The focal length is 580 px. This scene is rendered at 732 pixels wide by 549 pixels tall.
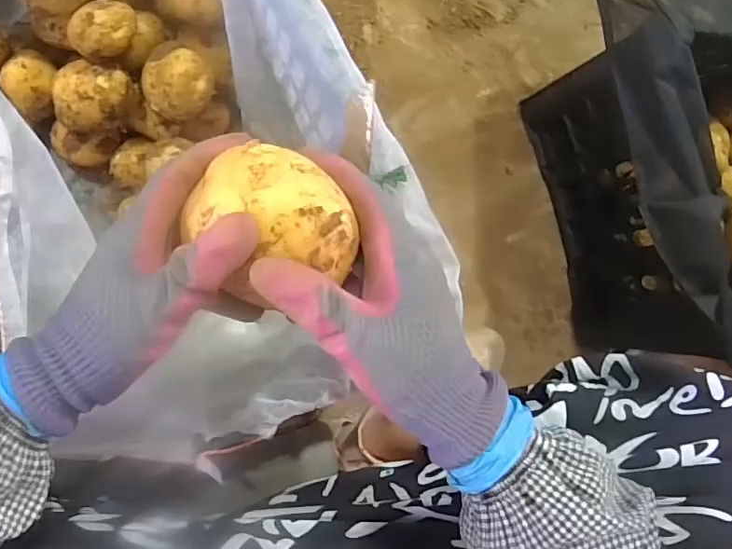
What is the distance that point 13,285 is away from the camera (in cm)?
36.7

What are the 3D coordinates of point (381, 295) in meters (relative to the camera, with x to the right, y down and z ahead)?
(0.007, 0.009, 0.265)

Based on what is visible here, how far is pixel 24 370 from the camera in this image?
0.22 meters

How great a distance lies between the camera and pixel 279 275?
246 mm

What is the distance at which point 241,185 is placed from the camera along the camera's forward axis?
9.89 inches

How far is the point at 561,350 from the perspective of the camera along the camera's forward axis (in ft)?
2.50

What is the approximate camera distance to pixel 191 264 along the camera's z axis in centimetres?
23.7

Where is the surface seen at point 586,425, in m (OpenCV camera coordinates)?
(0.159, 0.097, 0.373)

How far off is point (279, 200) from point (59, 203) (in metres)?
0.30

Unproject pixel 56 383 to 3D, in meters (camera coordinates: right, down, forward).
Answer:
(-0.135, 0.047, 0.224)

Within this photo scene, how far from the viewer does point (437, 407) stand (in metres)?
0.27

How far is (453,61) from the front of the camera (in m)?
0.77

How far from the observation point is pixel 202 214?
257 millimetres
